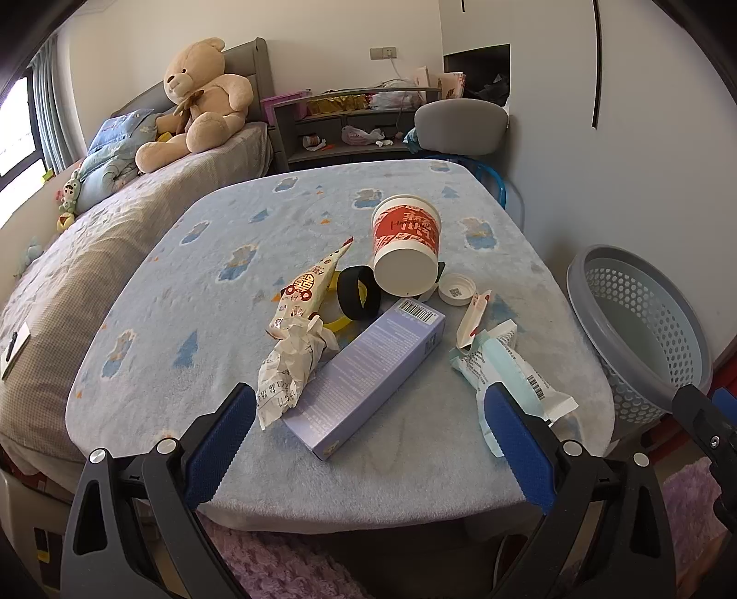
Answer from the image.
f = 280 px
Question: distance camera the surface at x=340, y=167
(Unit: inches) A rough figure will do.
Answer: Its depth is about 24 in.

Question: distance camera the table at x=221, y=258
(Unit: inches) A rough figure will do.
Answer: Its depth is about 15 in.

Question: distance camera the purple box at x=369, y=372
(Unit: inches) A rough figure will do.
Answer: Its depth is about 8 in.

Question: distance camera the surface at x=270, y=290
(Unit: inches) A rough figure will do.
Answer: Its depth is about 13 in.

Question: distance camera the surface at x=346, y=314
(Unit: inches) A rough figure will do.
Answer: Its depth is about 10 in.

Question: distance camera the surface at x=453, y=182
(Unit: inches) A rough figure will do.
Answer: Its depth is about 20 in.

